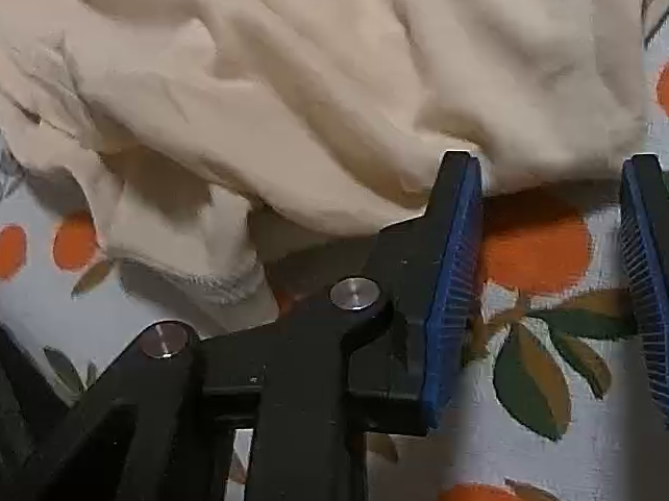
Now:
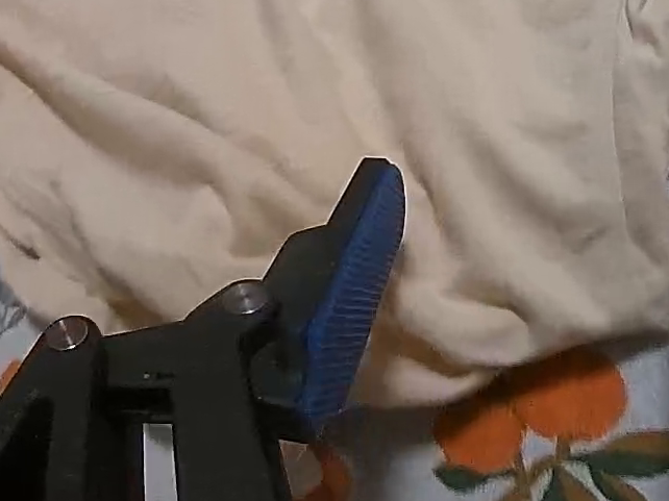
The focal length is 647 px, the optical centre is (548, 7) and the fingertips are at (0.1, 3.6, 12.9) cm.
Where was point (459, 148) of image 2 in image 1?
out of view
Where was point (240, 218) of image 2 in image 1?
[222, 45]
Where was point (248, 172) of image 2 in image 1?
[233, 2]
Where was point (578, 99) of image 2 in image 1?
out of view
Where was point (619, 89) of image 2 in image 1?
out of view
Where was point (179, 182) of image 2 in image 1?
[172, 21]
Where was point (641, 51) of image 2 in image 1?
out of view
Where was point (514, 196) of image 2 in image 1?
[488, 34]
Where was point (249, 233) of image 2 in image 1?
[228, 57]
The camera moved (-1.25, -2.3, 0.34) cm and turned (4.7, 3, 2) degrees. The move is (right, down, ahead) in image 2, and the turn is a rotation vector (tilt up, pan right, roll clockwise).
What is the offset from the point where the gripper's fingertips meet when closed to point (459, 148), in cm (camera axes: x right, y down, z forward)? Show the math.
Match in image 1: out of view, so can't triangulate
Estimated depth ≈ 14.8 cm
Right of the camera = (x - centre x) × depth / focal length = (459 - 548) × 14.8 / 647 = -2.0 cm
Down from the camera = (y - centre y) × depth / focal length = (148 - 7) × 14.8 / 647 = 3.2 cm
Offset = (right, down, depth) - fingertips = (-2.0, 3.2, 14.8) - (0.1, 3.6, 12.9) = (-2.1, -0.4, 1.9) cm
Would closing now pinch that exact spot? no
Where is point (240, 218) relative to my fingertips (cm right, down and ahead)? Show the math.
Match in image 1: (222, 45)
Lens distortion: too large to triangulate
Estimated depth ≈ 13.9 cm
Right of the camera ≈ -7.5 cm
Down from the camera ≈ 5.1 cm
Offset = (right, down, depth) - fingertips = (-7.5, 5.1, 13.9) - (0.1, 3.6, 12.9) = (-7.6, 1.5, 1.0) cm
Would closing now pinch that exact spot? no
